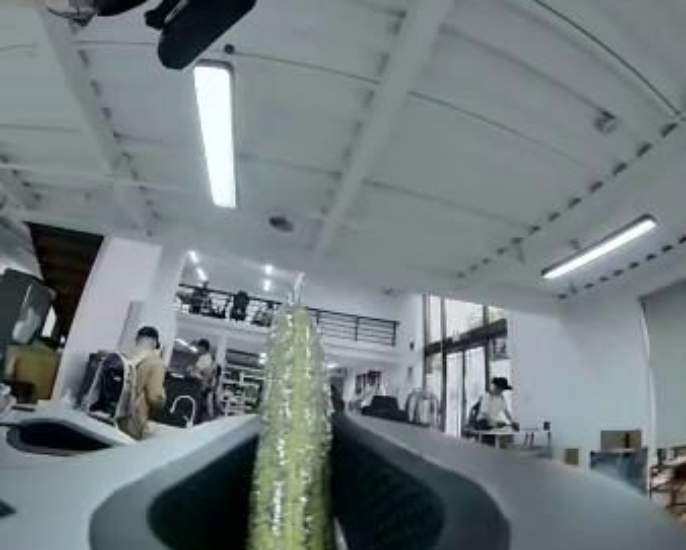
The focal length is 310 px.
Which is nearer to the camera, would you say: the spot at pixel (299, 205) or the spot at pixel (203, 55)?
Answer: the spot at pixel (203, 55)
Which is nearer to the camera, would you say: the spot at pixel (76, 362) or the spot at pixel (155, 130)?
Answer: the spot at pixel (155, 130)
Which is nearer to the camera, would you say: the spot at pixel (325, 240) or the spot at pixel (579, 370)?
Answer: the spot at pixel (325, 240)
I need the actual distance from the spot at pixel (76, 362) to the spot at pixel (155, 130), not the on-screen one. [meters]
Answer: roughly 2.58 m
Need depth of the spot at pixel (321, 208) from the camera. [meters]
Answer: roughly 2.64 m
